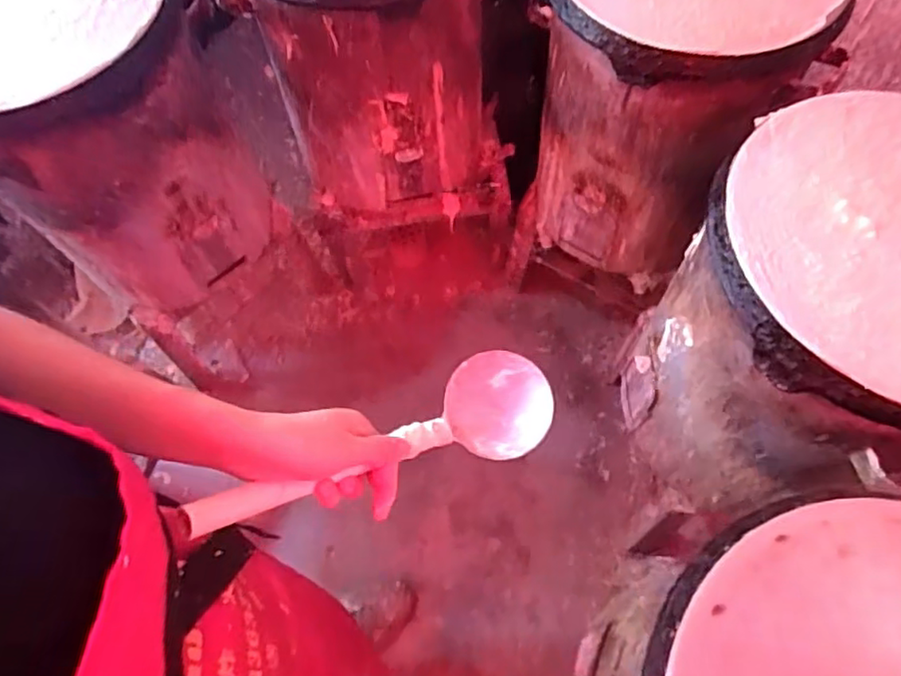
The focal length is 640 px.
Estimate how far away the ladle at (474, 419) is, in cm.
48.4
